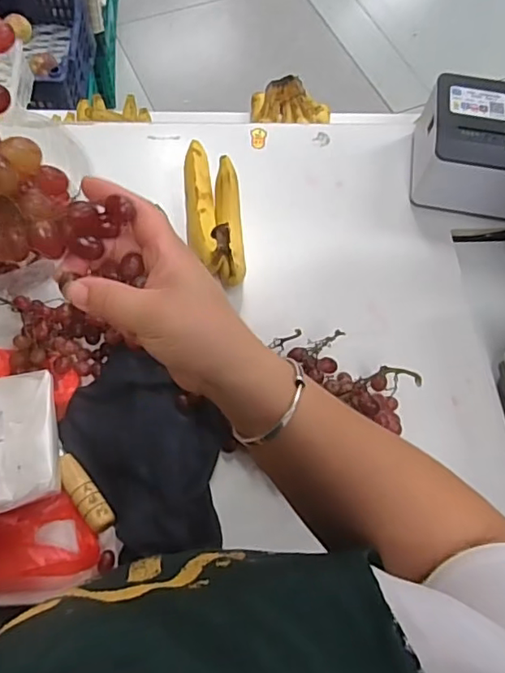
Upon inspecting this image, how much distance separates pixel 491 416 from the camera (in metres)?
0.666

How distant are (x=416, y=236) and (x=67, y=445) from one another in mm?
503

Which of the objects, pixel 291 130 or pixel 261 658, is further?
pixel 291 130

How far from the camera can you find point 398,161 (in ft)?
2.554

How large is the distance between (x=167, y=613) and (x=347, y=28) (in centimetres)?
225.0

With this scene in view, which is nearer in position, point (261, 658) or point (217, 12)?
point (261, 658)

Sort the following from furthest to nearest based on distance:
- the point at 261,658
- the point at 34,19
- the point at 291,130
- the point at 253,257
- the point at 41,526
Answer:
the point at 34,19 > the point at 291,130 > the point at 253,257 > the point at 41,526 > the point at 261,658

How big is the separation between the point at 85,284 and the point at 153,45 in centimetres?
197.0

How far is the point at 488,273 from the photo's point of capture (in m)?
0.747

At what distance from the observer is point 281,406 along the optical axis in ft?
1.110

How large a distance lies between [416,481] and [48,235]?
0.256 metres

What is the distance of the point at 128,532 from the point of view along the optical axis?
1.840ft

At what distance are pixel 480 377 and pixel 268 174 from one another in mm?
381

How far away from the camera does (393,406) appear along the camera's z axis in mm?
628

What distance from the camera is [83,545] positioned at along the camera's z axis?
0.552 metres

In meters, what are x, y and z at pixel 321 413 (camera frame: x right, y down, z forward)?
(0.041, 0.045, 0.345)

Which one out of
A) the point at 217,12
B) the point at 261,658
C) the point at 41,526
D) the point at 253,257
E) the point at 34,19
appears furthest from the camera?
the point at 217,12

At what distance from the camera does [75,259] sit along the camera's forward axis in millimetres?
333

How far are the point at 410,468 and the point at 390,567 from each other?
58 mm

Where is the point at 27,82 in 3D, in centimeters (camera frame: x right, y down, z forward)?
(-41.5, -46.8, 98.1)

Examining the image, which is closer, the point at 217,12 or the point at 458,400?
the point at 458,400

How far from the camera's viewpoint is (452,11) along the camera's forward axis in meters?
2.022

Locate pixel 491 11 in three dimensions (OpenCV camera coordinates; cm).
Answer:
(86.4, -117.8, 198.1)
